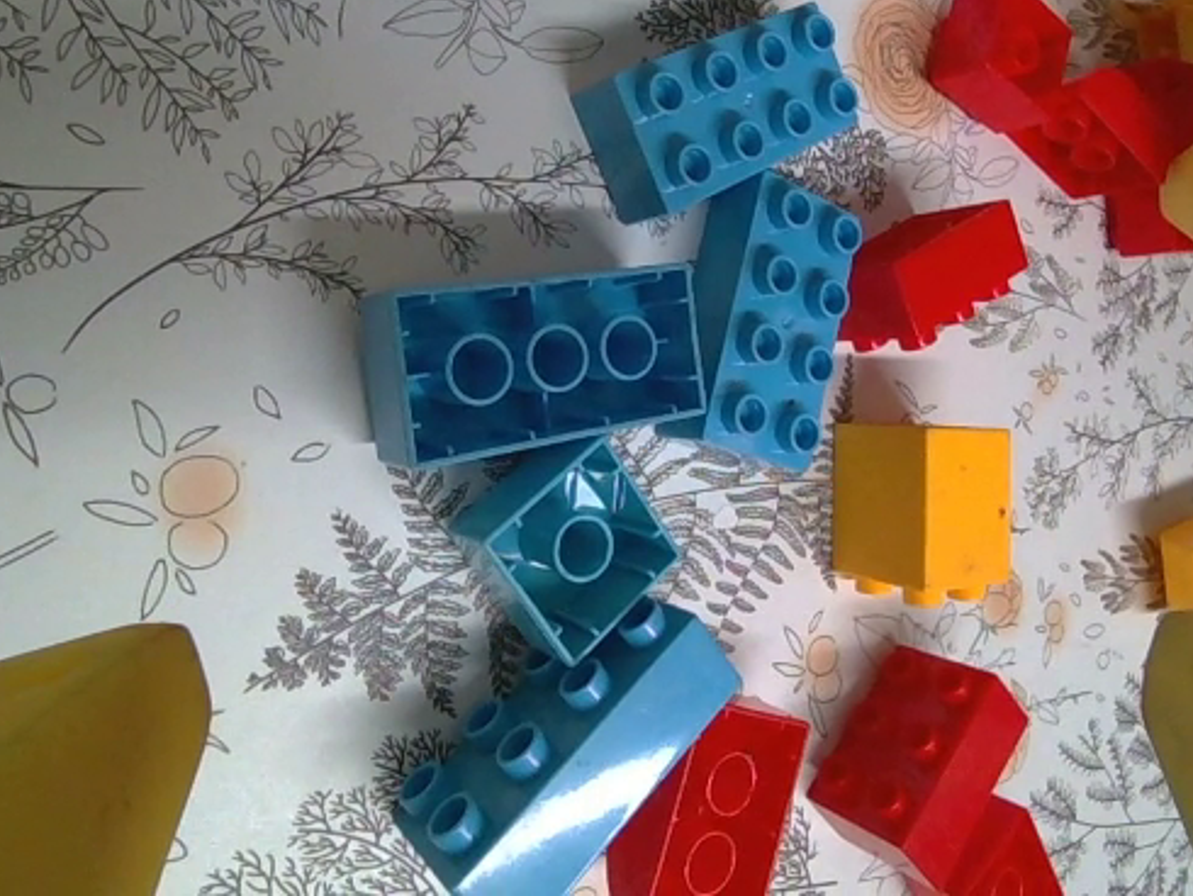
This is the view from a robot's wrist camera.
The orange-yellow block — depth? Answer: 223 mm, roughly.
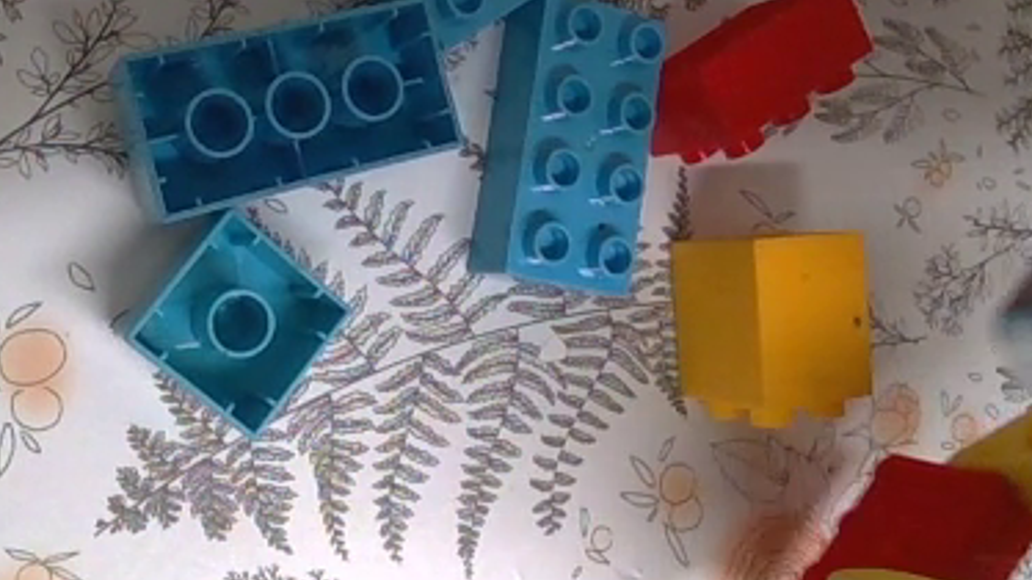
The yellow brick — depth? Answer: 238 mm, roughly.
